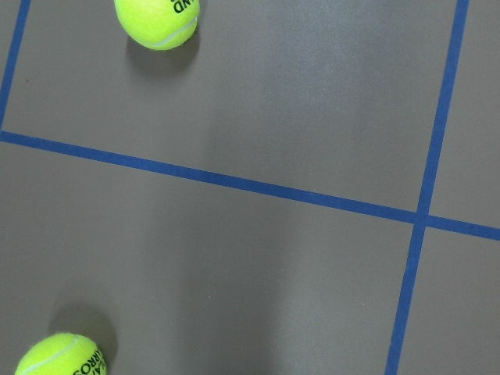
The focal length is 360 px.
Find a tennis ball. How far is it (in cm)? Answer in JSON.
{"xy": [160, 25], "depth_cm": 28.6}
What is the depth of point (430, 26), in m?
0.319
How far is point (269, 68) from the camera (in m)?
0.330
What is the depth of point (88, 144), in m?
0.342
